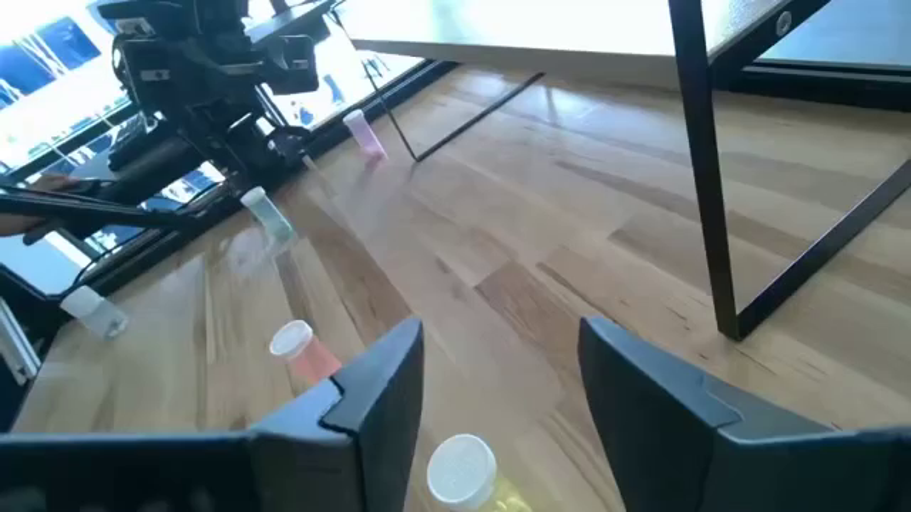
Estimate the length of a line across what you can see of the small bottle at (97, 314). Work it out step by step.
Actual size ≈ 6.9 cm
Opposite edges: (70, 294), (121, 332)
Size in pixels = √((121 - 70)² + (332 - 294)²) = 64 px
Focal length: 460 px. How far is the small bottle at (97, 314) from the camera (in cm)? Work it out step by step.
Distance = focal length × actual size / size in pixels = 460 × 6.9 / 64 = 49.6 cm
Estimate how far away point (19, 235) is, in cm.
81.5
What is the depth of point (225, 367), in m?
0.391
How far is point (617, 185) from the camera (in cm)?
35.6
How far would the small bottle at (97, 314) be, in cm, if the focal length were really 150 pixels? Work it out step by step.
Distance = focal length × actual size / size in pixels = 150 × 6.9 / 64 = 16.2 cm
